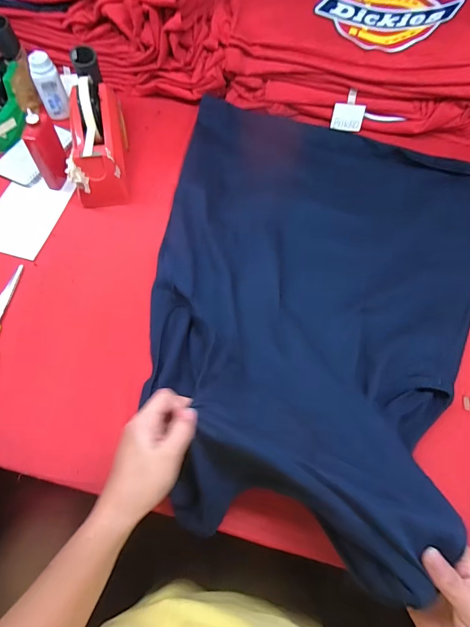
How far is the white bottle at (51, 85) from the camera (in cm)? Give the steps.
Edge pixels: (35, 50), (63, 120)
True size ≈ 13.2 cm
Size in the image = √((63 - 35)² + (120 - 50)²) = 75 px
Focal length ≈ 360 px
Distance = focal length × true size / size in the image = 360 × 13.2 / 75 = 63.4 cm
